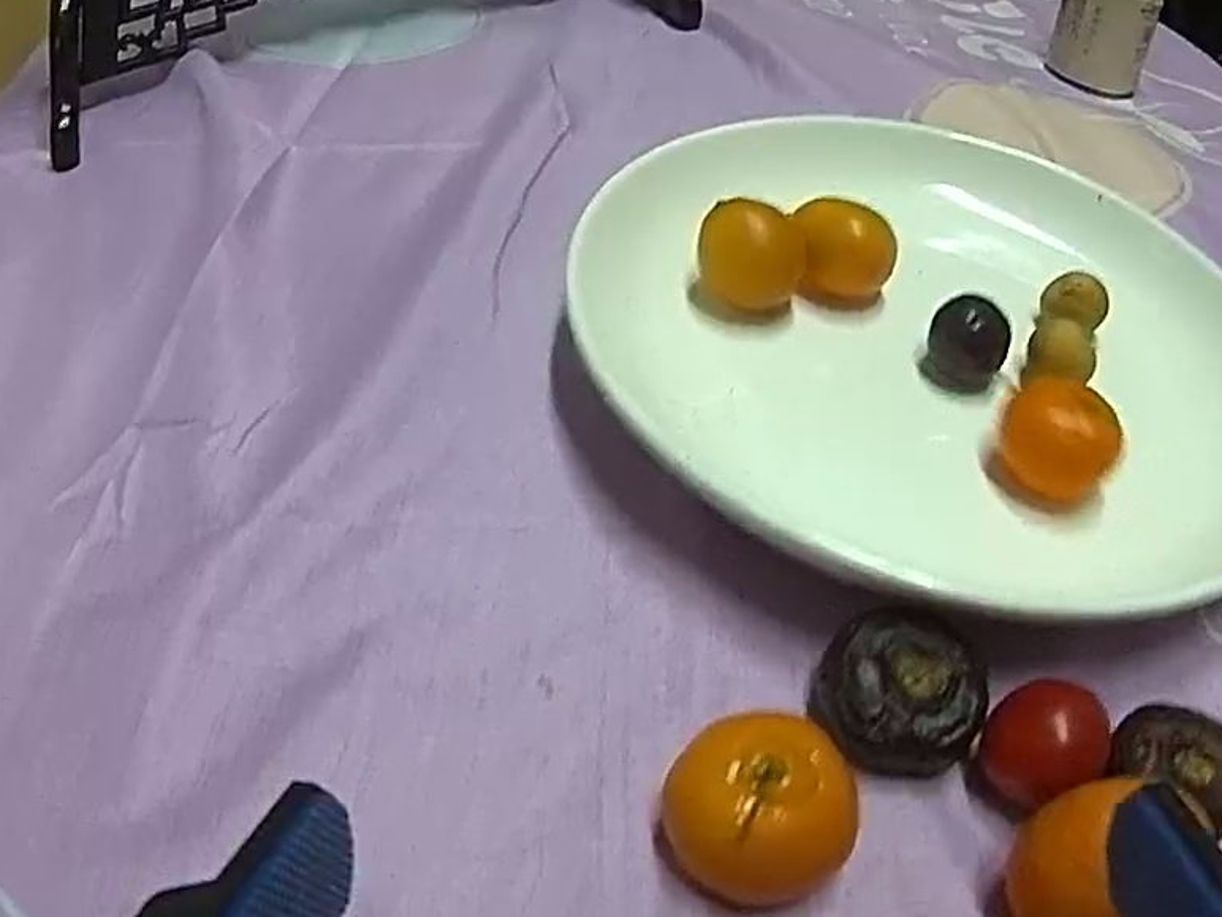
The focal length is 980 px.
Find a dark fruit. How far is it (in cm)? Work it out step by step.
Position in the image: (896, 680)
Edges: (838, 631), (963, 756)
Size in the image = sqrt((963 - 838)^2 + (756 - 631)^2) = 177 px
Real size: about 4.1 cm
Distance = focal length * real size / size in the image = 980 * 4.1 / 177 = 22.7 cm
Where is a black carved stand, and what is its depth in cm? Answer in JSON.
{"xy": [132, 0], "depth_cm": 41.4}
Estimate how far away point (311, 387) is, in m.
0.285
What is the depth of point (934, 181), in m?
0.390
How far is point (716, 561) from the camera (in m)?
0.263
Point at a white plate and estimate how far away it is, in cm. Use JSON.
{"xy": [808, 422], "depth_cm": 29.5}
